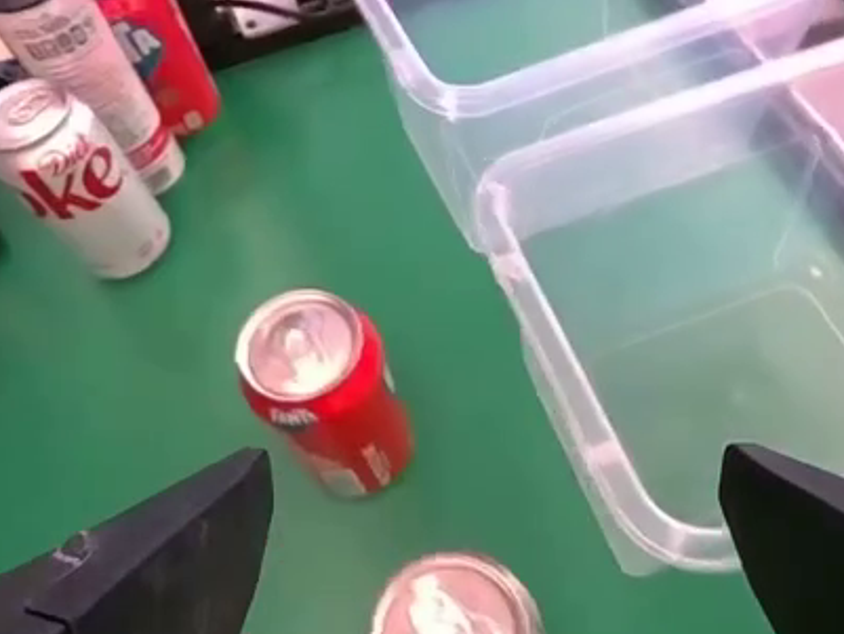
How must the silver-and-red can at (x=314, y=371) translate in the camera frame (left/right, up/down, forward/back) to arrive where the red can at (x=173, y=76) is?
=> Left by 14.1 cm; up by 21.0 cm; forward by 19.9 cm.
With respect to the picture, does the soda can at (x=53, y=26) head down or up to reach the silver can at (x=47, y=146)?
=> Down.
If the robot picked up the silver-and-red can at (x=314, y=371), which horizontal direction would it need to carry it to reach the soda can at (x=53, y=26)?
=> Left.
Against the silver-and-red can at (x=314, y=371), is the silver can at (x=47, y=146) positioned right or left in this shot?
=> Left.
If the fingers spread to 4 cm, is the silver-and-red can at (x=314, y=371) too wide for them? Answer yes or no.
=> Yes.
